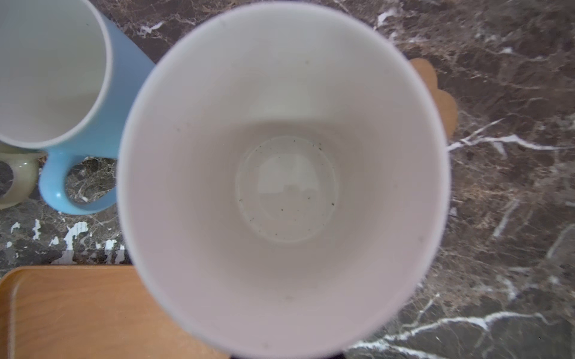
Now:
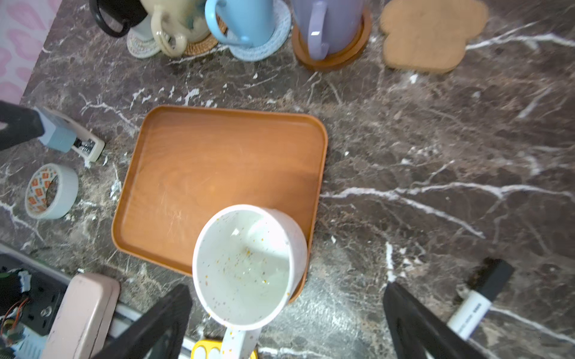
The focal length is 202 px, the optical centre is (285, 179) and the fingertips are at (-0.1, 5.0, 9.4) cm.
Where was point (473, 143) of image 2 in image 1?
[455, 270]
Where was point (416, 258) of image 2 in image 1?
out of view
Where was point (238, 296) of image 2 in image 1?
out of view
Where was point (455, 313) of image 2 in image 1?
out of view
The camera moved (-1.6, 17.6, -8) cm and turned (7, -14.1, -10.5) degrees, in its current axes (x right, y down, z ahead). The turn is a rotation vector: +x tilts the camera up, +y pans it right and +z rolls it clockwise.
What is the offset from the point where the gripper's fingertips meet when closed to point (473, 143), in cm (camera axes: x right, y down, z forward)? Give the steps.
Match in image 1: (455, 270)
Lens distortion: small
Corrected for the turn = (455, 270) rotated by (-7, 14.1, 10.5) degrees = (555, 385)
Disparity in y = 385 - 143 = 242 px
Pixels from centre = 385 - 179 = 206 px
Depth = (focal length * move down - pixels from centre * move ahead) / disparity = (202 * 17.6 - 206 * (-8)) / 242 = (3555.2 - (-1648)) / 242 = 5203.2 / 242 = 21.5 cm
Right of the camera ≈ 20.0 cm
Down from the camera ≈ -3.6 cm
From the fingertips = (right, down, depth) - fingertips = (20.0, -3.6, 21.5) - (-0.1, 5.0, 9.4) = (20.1, -8.6, 12.1) cm
Between the fingers? no
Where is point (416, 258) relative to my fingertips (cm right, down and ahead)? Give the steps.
Match in image 1: out of view, so can't triangulate
Depth by eye ≈ 21.5 cm
Right of the camera ≈ 13.9 cm
Down from the camera ≈ 7.9 cm
From the fingertips = (right, down, depth) - fingertips = (13.9, 7.9, 21.5) - (-0.1, 5.0, 9.4) = (14.0, 2.9, 12.1) cm
Between the fingers? no
